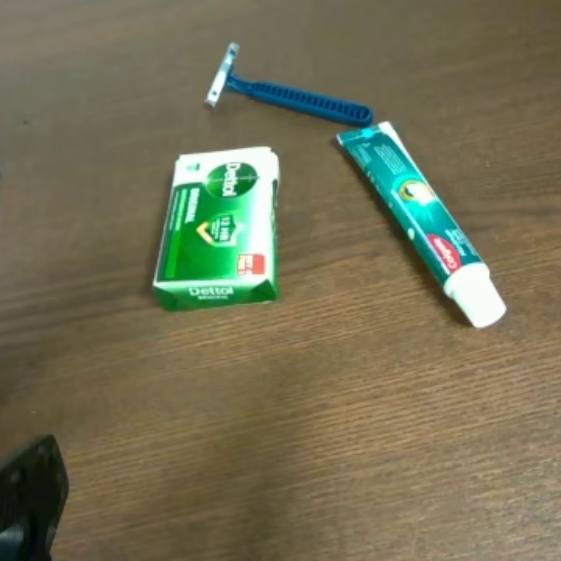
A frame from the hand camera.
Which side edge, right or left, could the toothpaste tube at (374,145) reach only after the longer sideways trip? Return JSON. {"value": "left"}
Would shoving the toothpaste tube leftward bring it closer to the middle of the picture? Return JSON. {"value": "yes"}
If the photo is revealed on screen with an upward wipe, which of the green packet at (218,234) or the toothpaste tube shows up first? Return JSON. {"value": "the green packet"}
